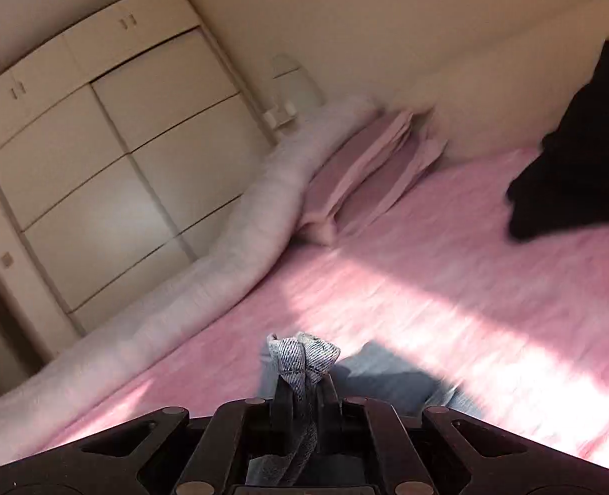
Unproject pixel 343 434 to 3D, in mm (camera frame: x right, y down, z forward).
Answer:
(10, 48, 88)

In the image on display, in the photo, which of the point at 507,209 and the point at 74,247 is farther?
the point at 74,247

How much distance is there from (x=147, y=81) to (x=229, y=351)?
2109 mm

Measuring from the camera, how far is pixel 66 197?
1.919m

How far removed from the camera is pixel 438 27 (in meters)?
0.882

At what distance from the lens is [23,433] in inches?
26.02

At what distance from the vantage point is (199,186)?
219.9 cm

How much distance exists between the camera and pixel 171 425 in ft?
0.246

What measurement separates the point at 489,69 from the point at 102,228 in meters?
2.085

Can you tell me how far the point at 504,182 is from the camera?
0.621 meters

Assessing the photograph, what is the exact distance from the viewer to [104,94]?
198.8 cm

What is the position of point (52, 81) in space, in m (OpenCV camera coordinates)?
(-1.623, -1.145, 1.862)

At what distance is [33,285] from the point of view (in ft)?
6.008

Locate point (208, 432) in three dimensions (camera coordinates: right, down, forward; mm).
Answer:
(-22, 41, 75)

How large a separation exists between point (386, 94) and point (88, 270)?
187.8 centimetres

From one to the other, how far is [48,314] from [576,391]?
2429 mm

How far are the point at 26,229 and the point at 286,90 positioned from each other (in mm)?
1742

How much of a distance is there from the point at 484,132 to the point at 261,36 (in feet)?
4.756

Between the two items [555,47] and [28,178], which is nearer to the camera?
[555,47]

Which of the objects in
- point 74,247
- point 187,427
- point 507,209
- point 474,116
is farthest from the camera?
point 74,247

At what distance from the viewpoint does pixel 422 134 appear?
3.106 feet

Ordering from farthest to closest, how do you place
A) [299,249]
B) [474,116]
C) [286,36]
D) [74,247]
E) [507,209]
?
[74,247], [286,36], [299,249], [474,116], [507,209]

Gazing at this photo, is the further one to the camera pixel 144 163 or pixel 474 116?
pixel 144 163
